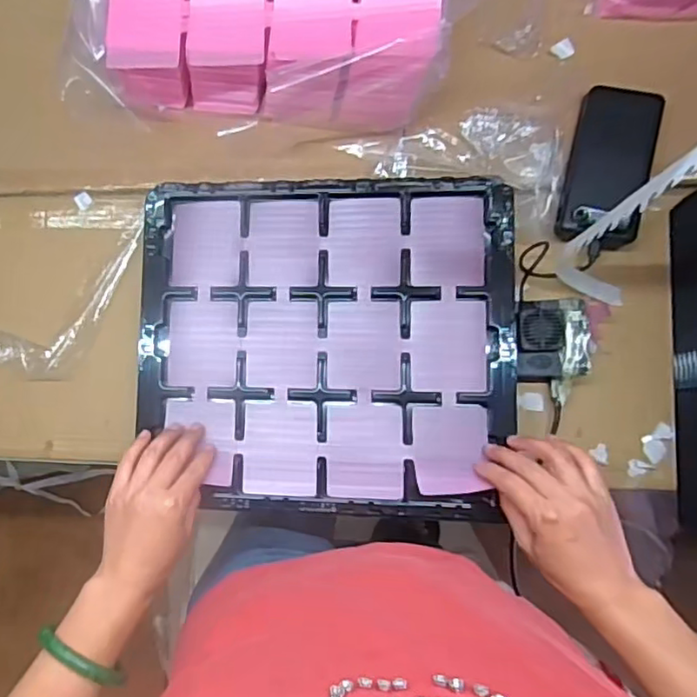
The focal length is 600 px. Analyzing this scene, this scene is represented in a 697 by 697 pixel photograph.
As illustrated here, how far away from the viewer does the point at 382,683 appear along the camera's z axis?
11.12 inches

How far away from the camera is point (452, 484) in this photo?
1.907 ft

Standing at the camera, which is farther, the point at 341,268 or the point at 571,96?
the point at 571,96

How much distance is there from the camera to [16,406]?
61.8 centimetres

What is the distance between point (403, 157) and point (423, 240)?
107 millimetres

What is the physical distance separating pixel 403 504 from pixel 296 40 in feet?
1.490

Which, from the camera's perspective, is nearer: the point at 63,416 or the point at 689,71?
the point at 63,416

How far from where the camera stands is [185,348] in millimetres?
601

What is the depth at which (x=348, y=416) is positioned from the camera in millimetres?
602

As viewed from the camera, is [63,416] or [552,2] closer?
[63,416]

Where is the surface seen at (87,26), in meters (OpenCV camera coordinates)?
(-0.263, -0.320, 0.568)

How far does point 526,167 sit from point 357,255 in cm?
20.9

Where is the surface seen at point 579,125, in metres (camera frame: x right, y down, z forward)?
(0.228, -0.231, 0.699)

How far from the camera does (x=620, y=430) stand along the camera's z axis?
68.0cm

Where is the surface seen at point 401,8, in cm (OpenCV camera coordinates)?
(4.1, -31.6, 59.2)

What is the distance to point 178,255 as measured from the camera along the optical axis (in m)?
0.615

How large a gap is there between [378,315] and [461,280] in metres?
0.086

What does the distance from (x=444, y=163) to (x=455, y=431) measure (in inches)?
11.27

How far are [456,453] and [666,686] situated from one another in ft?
0.739

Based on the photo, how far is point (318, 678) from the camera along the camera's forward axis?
0.281 metres

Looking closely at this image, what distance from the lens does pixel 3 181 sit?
0.650m
